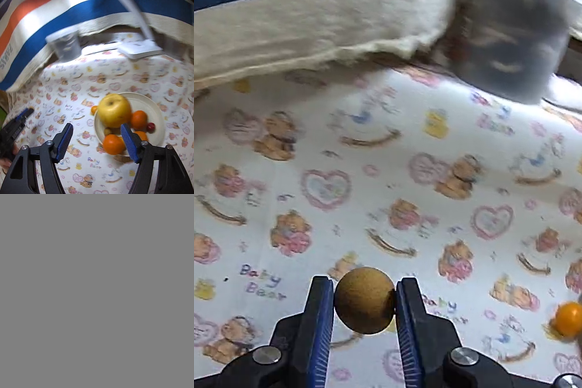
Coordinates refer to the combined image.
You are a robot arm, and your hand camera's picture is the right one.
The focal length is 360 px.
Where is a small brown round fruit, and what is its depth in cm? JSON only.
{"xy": [365, 300], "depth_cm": 11.8}
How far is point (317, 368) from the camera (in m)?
0.080
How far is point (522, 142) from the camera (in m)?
0.235
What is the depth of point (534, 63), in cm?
22.3
